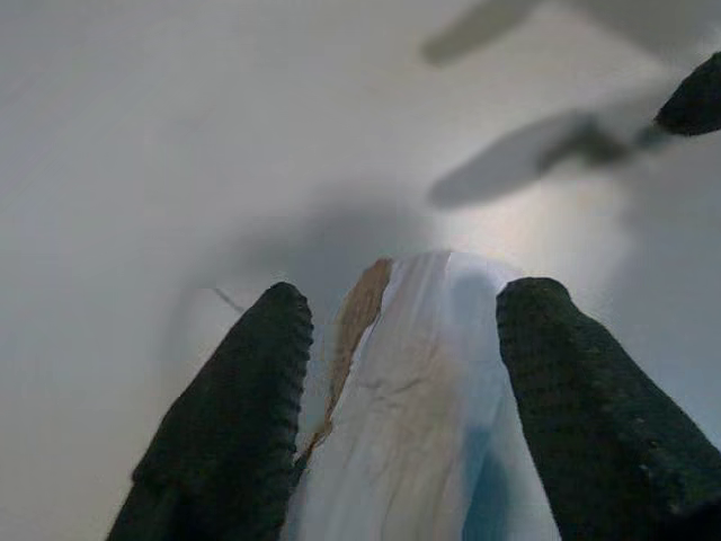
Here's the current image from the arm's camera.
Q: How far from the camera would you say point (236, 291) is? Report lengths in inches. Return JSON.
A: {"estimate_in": 6.1}
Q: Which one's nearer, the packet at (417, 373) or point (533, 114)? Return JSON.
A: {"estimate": "packet at (417, 373)"}
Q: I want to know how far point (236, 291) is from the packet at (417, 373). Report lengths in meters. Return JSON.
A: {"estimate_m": 0.071}
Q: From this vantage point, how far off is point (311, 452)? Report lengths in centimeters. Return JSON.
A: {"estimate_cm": 10.5}
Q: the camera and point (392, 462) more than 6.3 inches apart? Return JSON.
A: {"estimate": false}
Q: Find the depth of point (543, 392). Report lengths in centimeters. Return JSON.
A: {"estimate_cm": 7.3}
